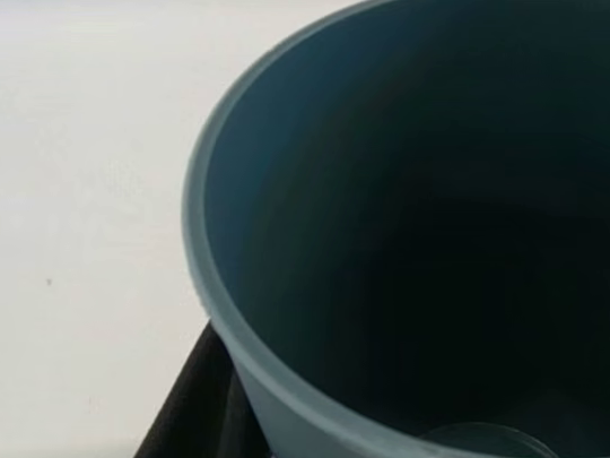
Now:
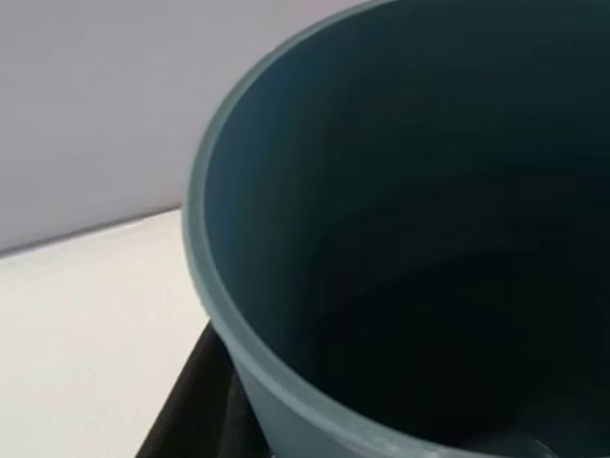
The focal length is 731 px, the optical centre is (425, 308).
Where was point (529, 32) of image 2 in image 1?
moved
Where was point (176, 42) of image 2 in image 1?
out of view
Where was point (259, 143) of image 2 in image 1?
on the gripper
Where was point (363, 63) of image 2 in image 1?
on the gripper
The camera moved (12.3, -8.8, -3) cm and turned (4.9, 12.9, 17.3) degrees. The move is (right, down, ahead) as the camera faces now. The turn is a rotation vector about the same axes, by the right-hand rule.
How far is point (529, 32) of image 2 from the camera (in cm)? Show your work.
Same point in image 1: it moved, so can't triangulate
Depth ≈ 11.1 cm
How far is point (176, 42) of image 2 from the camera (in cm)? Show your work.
Same point in image 1: out of view, so can't triangulate
Depth ≈ 33.4 cm
